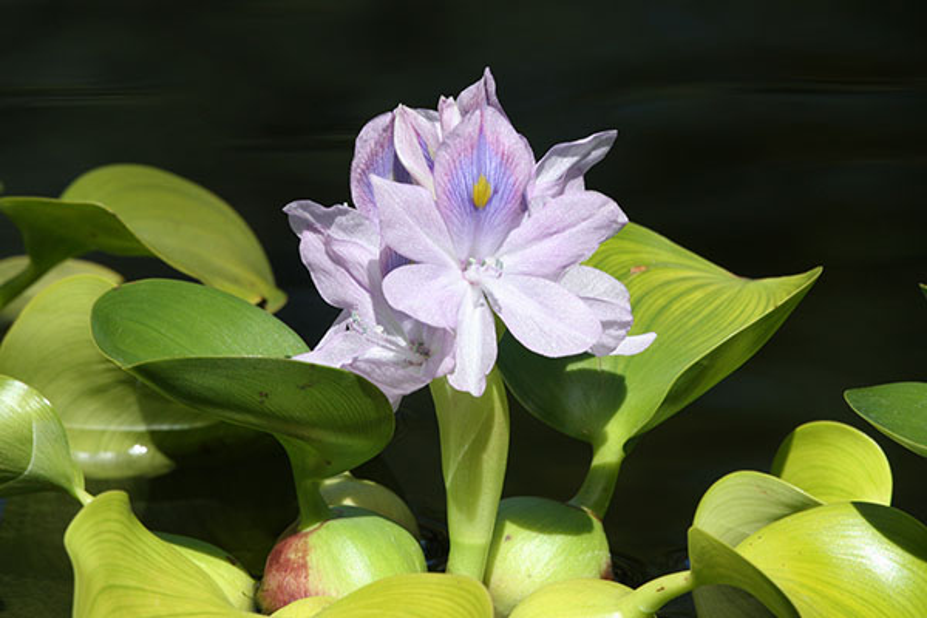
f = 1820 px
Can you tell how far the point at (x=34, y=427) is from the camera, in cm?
46.0cm.
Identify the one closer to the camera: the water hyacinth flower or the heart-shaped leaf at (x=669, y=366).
The water hyacinth flower.
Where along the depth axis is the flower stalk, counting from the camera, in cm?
45.0cm.
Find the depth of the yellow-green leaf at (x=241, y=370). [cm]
42.1cm.
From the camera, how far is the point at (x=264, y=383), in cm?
42.4cm.
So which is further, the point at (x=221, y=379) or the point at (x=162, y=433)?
The point at (x=162, y=433).
